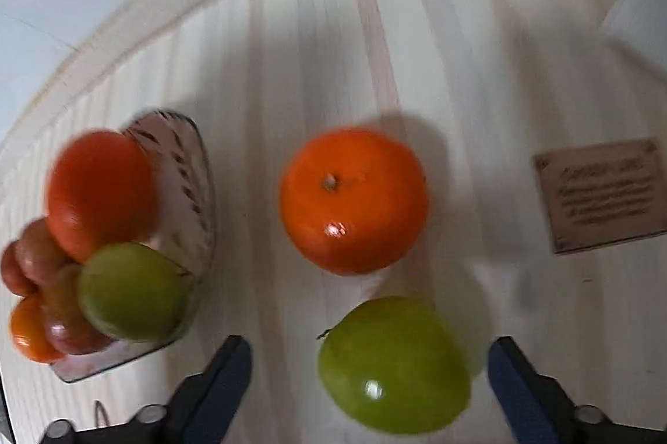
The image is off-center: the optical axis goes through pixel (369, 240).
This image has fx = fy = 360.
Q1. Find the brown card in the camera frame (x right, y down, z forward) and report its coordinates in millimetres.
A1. (113, -25, 145)

